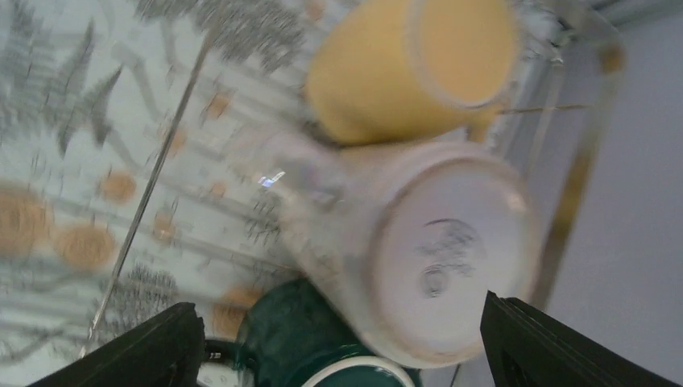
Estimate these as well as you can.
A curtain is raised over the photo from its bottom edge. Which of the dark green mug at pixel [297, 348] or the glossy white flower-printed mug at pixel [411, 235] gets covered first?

the dark green mug

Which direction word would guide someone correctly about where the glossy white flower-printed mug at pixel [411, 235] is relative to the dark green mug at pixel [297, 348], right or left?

right

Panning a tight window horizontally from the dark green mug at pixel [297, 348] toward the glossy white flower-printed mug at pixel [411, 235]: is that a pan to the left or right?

right

